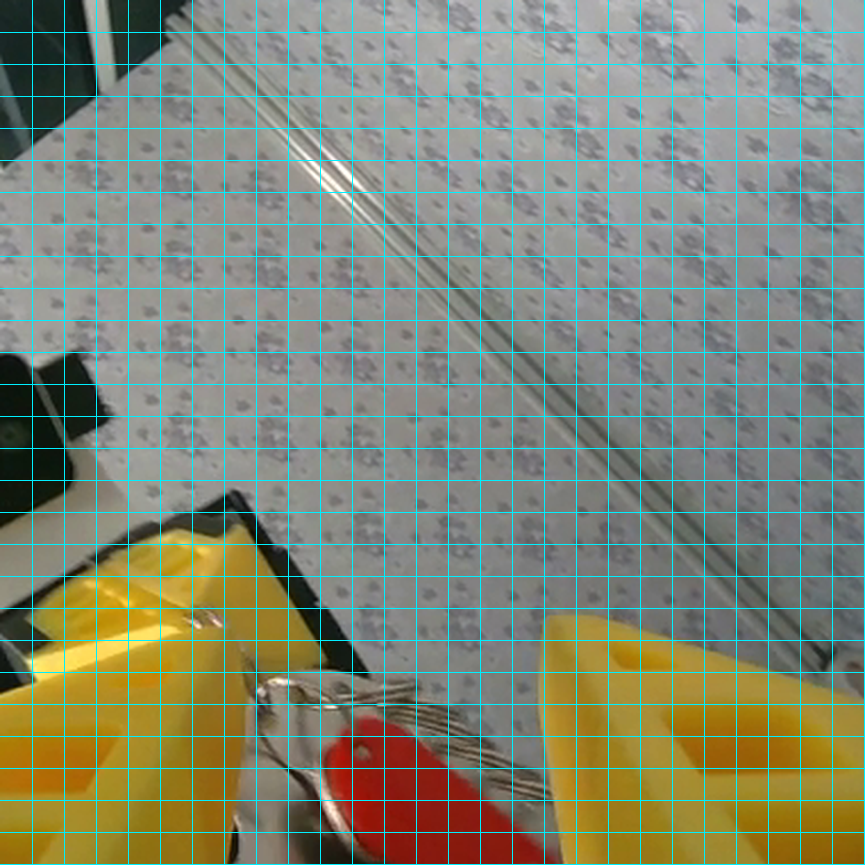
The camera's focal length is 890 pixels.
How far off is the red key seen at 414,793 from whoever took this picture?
The red key seen at 414,793 sits about 13.6 centimeters away.
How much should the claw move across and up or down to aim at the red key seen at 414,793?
Move 0.4 centimeters to the right and 5.2 centimeters down to align with the red key seen at 414,793.
